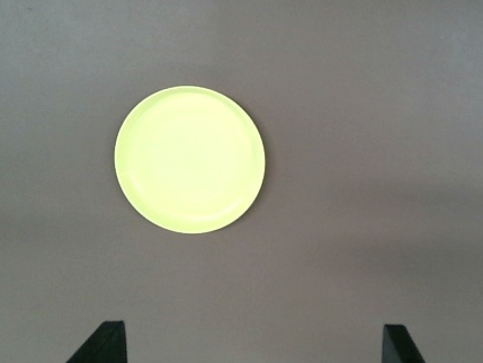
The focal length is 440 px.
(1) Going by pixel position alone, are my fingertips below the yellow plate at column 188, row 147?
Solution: yes
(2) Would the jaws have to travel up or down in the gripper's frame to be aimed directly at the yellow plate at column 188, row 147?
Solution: up
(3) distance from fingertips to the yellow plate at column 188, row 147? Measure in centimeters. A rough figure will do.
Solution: 41
